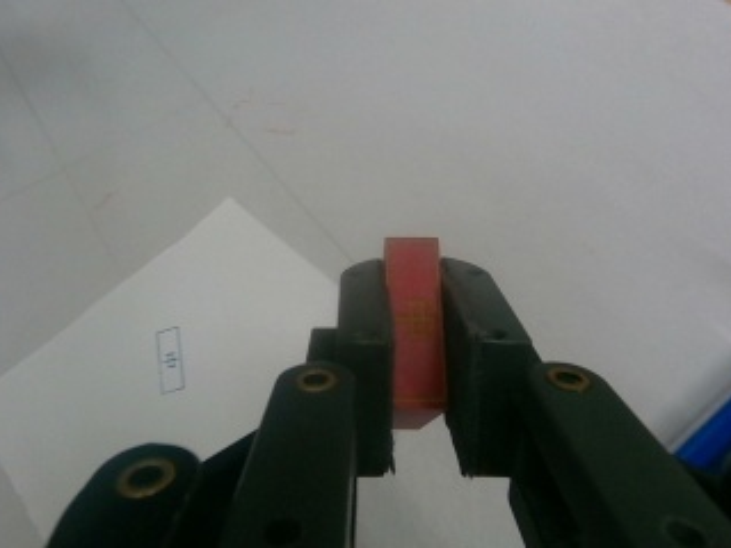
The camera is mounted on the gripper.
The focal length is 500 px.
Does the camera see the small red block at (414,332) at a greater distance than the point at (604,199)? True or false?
False.
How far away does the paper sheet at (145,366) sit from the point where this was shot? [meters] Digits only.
0.212
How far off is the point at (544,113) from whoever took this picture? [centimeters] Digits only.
27.4
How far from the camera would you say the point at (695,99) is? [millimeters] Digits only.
271
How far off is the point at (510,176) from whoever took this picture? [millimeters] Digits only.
252
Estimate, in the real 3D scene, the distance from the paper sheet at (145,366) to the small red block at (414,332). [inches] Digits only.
6.3
